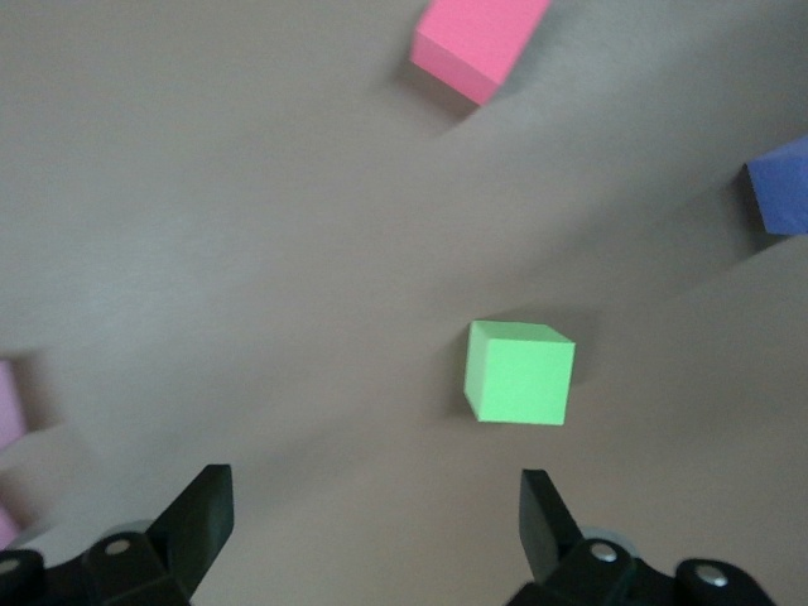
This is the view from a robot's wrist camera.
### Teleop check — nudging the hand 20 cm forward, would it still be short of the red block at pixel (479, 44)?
No

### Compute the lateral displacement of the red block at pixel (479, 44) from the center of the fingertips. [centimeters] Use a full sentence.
The lateral shift required before the jaws line up with the red block at pixel (479, 44) is 5.3 cm right.

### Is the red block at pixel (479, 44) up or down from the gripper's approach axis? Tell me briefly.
It's up in the gripper's frame.

